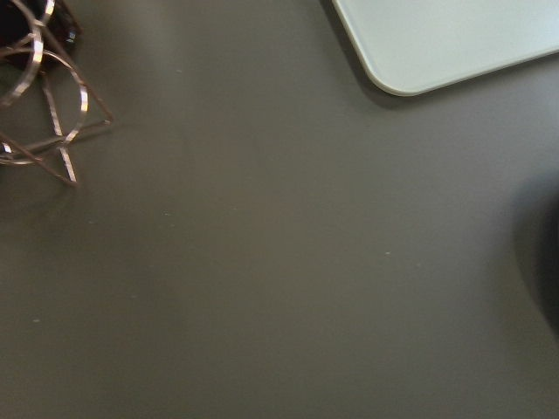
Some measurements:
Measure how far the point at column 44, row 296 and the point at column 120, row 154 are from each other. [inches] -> 4.8 in
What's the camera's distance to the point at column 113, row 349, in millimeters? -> 295 mm
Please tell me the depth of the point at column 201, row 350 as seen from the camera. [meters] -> 0.296 m
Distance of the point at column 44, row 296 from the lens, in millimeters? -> 301 mm
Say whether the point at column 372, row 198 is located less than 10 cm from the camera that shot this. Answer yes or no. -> no
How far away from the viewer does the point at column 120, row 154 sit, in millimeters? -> 329 mm
